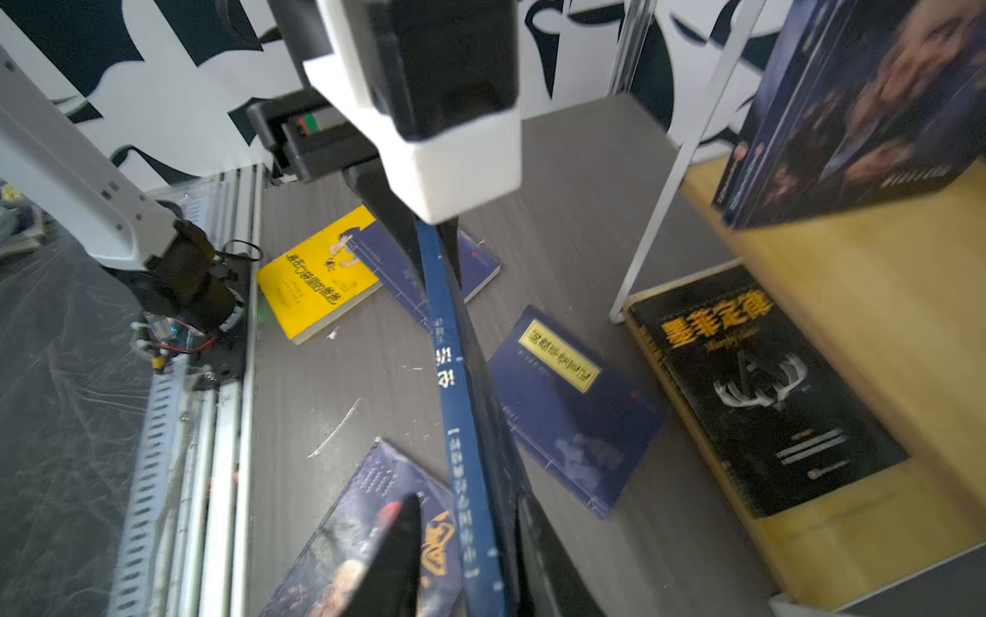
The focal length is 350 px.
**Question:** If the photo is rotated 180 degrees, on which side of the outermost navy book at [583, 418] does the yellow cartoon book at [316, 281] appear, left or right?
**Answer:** right

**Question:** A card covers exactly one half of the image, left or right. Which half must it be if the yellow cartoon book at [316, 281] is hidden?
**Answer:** left

